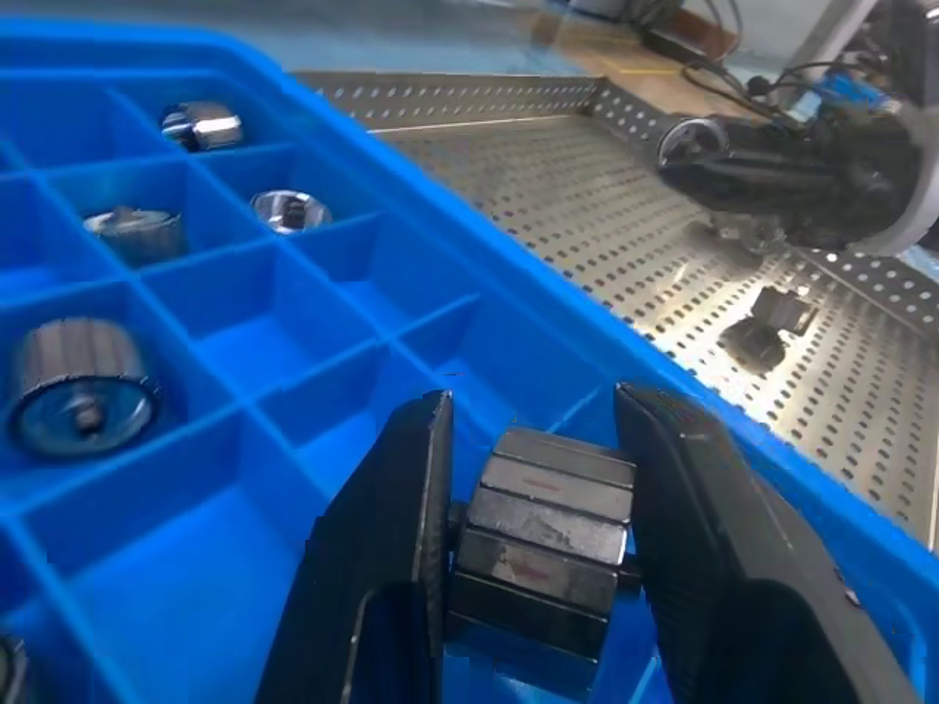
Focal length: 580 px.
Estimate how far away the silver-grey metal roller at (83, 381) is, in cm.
14.6
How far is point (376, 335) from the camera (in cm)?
17.7
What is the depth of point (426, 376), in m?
0.17
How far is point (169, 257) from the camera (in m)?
0.19
